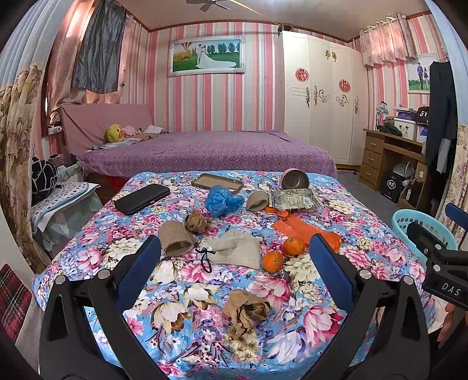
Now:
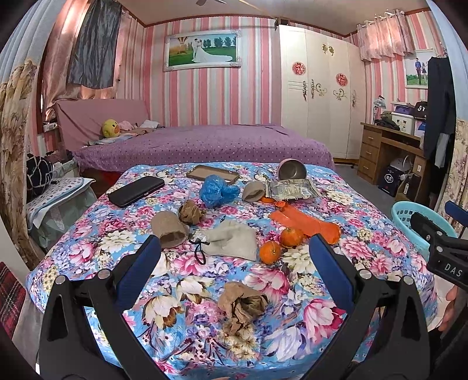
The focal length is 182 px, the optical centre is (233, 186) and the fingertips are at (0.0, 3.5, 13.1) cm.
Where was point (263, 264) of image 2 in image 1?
[266, 273]
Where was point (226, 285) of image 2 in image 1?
[231, 292]
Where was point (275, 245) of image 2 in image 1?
[277, 254]
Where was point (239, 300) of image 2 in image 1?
[244, 307]
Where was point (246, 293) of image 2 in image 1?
[250, 300]
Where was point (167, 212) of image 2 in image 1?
[173, 221]
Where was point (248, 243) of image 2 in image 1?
[252, 253]
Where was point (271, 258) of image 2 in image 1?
[273, 267]
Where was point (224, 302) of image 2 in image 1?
[229, 309]
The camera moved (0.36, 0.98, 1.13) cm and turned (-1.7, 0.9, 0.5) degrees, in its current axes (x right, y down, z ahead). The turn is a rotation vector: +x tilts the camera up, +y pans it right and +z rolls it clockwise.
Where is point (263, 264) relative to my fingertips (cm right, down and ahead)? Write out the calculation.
In image 1: (266, 273)
Lens distortion: small
With the camera's turn undone = (266, 273) rotated by (1.7, -0.9, -0.5) degrees = (263, 266)
Shift in y = 266 - 264 = 2 px, too small to triangulate
Estimated depth: about 22.4 cm
Right of the camera: about 4.0 cm
Down from the camera: about 10.5 cm
Offset = (right, down, depth) - fingertips = (4.0, 10.5, 22.4) - (0.0, 3.5, 13.1) = (4.0, 7.0, 9.3) cm
Between the fingers? no
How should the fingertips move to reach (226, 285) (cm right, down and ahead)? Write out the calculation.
In image 1: (231, 292)
Lens distortion: too large to triangulate
Estimated depth: about 16.6 cm
Right of the camera: about -0.8 cm
Down from the camera: about 10.2 cm
Offset = (right, down, depth) - fingertips = (-0.8, 10.2, 16.6) - (0.0, 3.5, 13.1) = (-0.8, 6.7, 3.5) cm
Between the fingers? no
